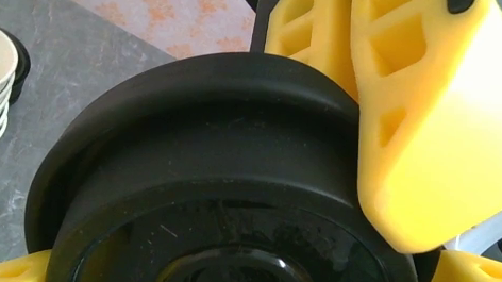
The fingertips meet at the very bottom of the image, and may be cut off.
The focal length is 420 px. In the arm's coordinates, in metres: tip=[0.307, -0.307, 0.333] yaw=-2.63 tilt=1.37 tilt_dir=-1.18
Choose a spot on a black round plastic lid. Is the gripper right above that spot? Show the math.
Black round plastic lid: at (231, 211)
Going straight down, the gripper lands at: (252, 270)
Gap right in the picture ≈ -0.017 m
Gap up in the picture ≈ -0.009 m, after correcting for the viewing angle (in raw pixels, the point is above the landing spot)
Picture right, in the arm's axes = (cos(yaw), sin(yaw)) = (cos(-2.63), sin(-2.63)) = (-0.872, -0.490)
Picture up, in the arm's axes = (-sin(yaw), cos(yaw)) = (0.490, -0.872)
Move = gap right × picture right + gap up × picture up = -0.017 × (-0.872, -0.490) + (-0.009) × (0.490, -0.872) = (0.010, 0.016) m
New position = tip + move = (0.307, -0.307) + (0.010, 0.016) = (0.317, -0.291) m
Distance to move = √(0.010² + 0.016²) = 0.019 m
Lined up (within 0.02 m)? 0.019 < 0.02, so yes
